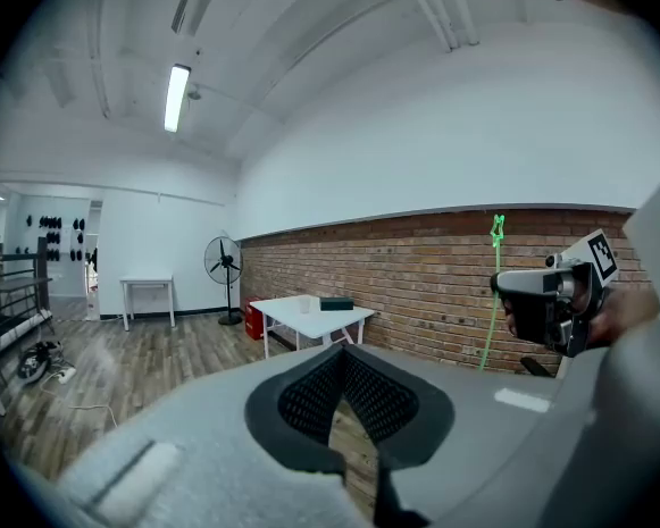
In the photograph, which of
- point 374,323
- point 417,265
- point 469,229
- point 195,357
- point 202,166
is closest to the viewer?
point 469,229

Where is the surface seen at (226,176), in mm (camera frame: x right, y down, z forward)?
(-2088, -1750, 2956)

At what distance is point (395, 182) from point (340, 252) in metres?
0.719

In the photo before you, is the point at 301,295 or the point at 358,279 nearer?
the point at 358,279

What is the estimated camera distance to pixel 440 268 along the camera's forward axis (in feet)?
3.028

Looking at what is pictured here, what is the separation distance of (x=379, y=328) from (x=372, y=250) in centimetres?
58.9

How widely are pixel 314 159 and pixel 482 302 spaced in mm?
1777

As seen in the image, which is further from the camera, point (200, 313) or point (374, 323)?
point (200, 313)

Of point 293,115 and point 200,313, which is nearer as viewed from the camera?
point 293,115

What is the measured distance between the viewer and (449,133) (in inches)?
28.75

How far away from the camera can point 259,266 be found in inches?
99.87

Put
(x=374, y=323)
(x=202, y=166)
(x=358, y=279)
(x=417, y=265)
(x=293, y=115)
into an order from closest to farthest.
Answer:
1. (x=417, y=265)
2. (x=374, y=323)
3. (x=358, y=279)
4. (x=293, y=115)
5. (x=202, y=166)

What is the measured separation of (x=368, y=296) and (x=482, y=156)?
1162 mm

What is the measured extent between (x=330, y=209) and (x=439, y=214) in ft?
2.688

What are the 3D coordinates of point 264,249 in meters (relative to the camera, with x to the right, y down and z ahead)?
(-0.970, -0.217, 2.443)

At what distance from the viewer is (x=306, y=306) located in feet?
3.693

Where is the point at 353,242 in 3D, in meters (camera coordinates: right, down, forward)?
(0.192, -0.176, 1.369)

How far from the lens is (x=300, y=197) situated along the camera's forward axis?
1.643m

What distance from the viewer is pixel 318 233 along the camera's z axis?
1656mm

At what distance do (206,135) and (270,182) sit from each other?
5.741 feet

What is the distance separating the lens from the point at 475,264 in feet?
2.574

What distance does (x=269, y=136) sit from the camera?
7.494 feet

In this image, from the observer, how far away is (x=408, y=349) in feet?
3.395
